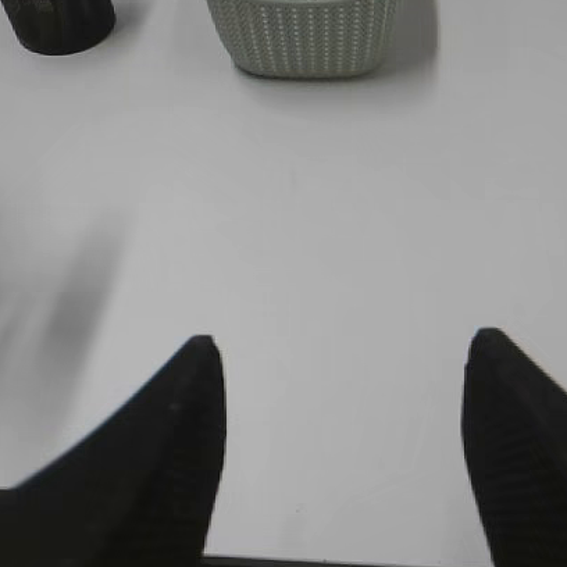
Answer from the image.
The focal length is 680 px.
The basket at pixel <278, 34>, left of the hand or right of it?
Options: right | left

left

How far ahead of your fingertips is the basket at pixel <278, 34>, counting only the way the gripper faces?
Options: 79.9 cm | 38.7 cm

38.7 cm

which way in the cam pic up or down so the jaws face the basket at pixel <278, 34>
Options: down | up

up

